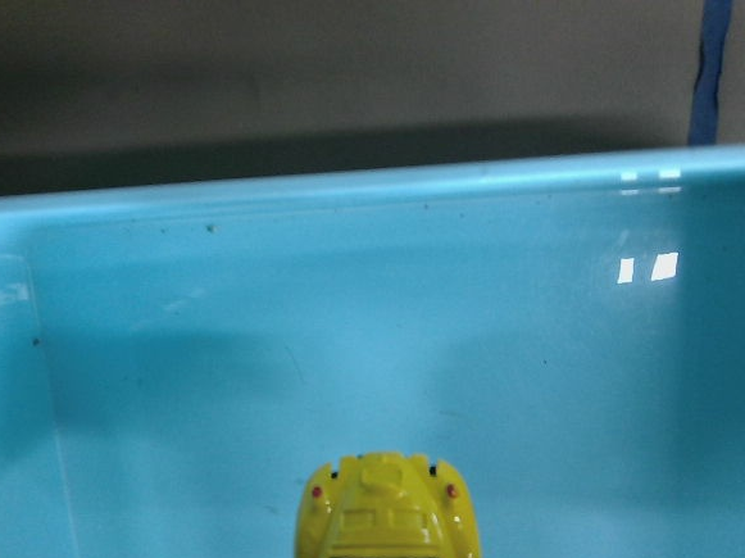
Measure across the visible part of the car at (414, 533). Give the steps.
Physical size ≈ 4.2 cm
Opposite edges: (296, 533), (478, 533)
Size in the image = 478 - 296 = 182 px
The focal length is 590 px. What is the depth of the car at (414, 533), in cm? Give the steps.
Depth = focal length × physical size / size in the image = 590 × 4.2 / 182 = 13.6 cm
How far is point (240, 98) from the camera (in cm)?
20.7
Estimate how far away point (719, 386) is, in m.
0.218
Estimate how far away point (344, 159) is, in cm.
21.0
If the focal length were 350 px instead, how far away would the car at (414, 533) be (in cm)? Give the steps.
Depth = focal length × physical size / size in the image = 350 × 4.2 / 182 = 8.1 cm
